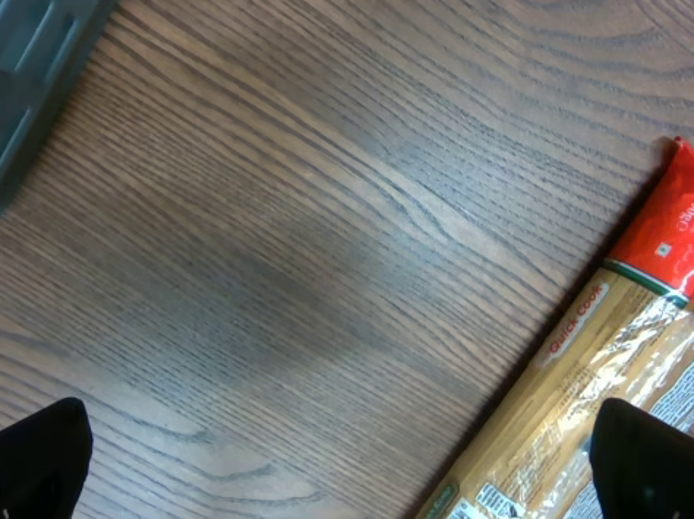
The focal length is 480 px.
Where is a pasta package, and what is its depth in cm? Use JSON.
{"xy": [691, 287], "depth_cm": 21.7}
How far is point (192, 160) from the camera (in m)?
0.223
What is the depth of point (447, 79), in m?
0.224
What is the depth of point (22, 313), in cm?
22.9
